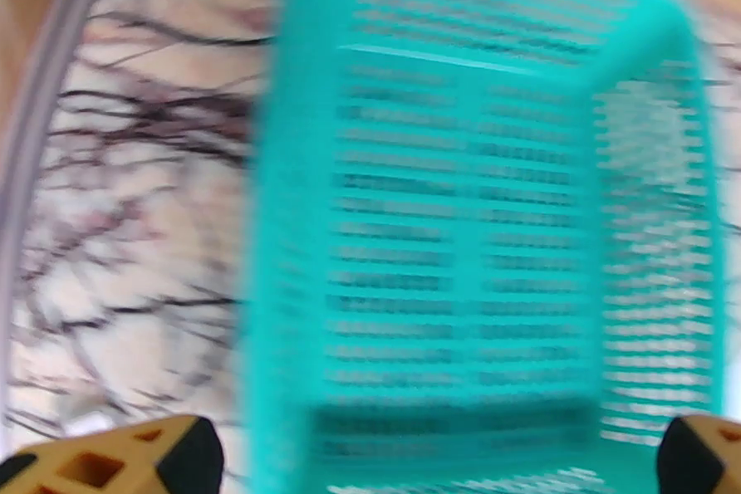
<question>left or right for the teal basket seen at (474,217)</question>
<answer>Right</answer>
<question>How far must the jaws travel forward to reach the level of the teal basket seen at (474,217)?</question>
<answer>24.8 cm</answer>
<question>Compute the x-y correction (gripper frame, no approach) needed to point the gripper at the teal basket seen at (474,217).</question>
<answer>Right 3.7 cm, down 10.5 cm</answer>
